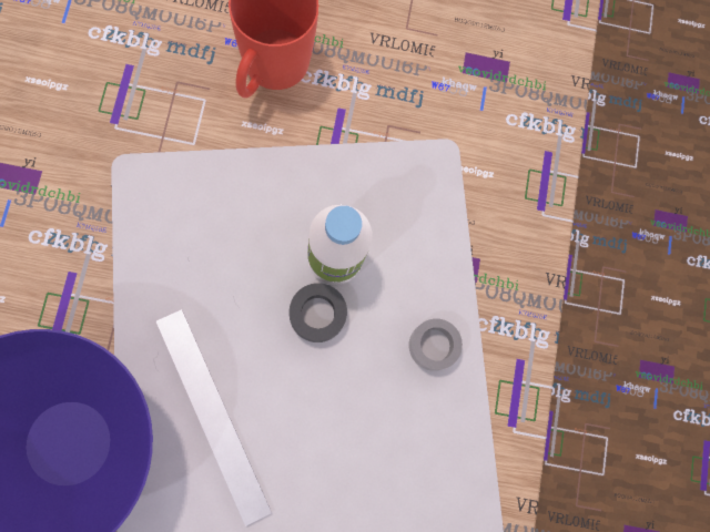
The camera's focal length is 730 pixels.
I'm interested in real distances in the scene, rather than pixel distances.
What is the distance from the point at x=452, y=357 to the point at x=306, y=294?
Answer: around 15.0 cm
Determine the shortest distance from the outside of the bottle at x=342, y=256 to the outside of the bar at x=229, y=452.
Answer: around 12.8 cm
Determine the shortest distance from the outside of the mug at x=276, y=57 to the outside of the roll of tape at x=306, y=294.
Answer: around 19.2 cm
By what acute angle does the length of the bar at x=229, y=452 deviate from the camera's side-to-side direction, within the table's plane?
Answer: around 64°
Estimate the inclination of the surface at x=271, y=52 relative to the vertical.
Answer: around 2°
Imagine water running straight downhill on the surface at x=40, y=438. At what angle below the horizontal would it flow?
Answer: around 0°
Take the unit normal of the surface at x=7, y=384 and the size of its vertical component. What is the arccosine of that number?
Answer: around 57°
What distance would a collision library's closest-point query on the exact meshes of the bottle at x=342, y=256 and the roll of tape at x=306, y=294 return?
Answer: around 0.4 cm
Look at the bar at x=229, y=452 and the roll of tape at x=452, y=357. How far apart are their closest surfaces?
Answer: around 18.1 cm
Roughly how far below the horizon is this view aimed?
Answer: around 77°
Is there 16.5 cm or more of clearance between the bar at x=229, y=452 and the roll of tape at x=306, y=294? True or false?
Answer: false
